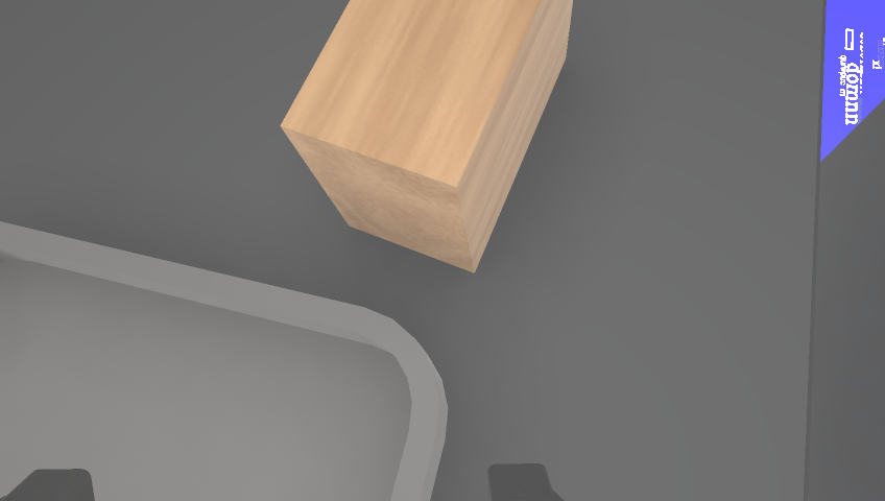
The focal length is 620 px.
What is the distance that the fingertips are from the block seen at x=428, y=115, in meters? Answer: roughly 0.087 m
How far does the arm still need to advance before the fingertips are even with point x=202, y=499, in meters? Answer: roughly 0.062 m
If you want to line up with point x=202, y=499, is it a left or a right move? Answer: left
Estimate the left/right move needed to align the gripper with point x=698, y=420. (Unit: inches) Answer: 4.1 in right
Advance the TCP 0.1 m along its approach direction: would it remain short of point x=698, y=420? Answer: nope
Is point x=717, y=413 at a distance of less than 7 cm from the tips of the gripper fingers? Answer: nope
